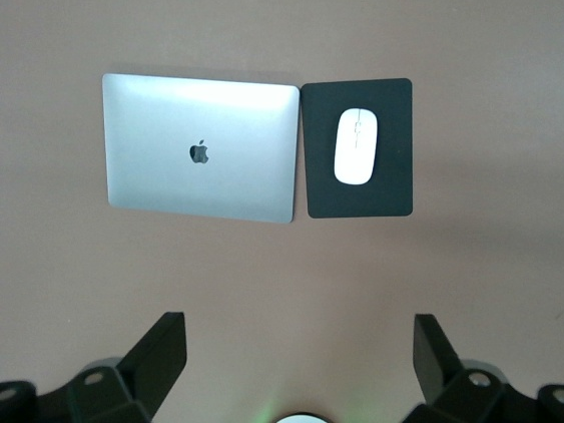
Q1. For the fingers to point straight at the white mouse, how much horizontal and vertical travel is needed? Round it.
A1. Right: 0.06 m, then up: 0.09 m.

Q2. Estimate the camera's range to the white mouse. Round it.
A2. 0.57 m.

